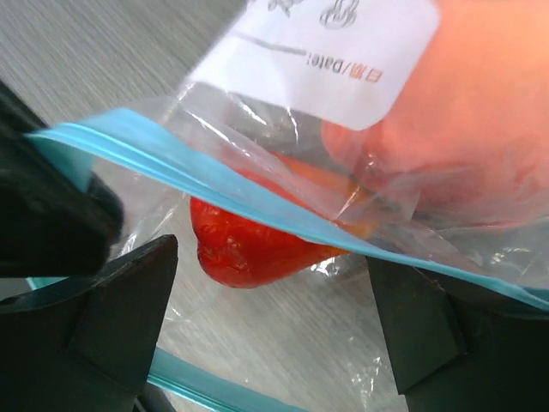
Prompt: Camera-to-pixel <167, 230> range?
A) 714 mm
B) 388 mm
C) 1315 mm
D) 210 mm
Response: D)

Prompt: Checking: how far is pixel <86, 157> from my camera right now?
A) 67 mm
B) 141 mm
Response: A)

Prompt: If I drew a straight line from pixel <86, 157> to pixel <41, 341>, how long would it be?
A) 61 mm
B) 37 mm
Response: B)

